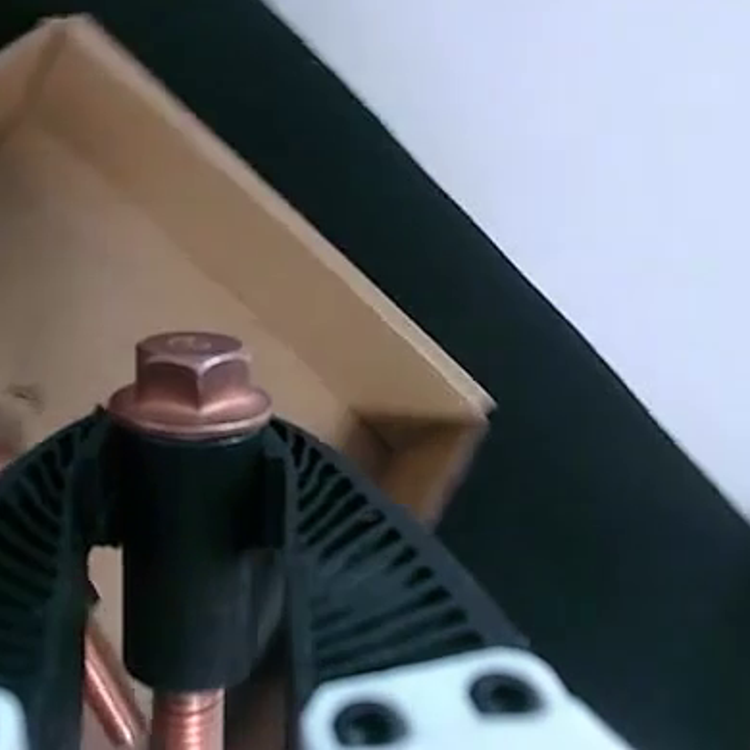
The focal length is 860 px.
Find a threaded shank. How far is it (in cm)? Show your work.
Position in the image: (189, 724)
Opposite edges: (152, 719), (224, 719)
Size in the image = 224 - 152 = 72 px
True size ≈ 1.0 cm
Distance from the camera = focal length · true size / size in the image = 860 · 1.0 / 72 = 11.9 cm
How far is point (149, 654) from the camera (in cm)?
12.7
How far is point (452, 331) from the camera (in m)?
0.298
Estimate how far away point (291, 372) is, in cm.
26.8
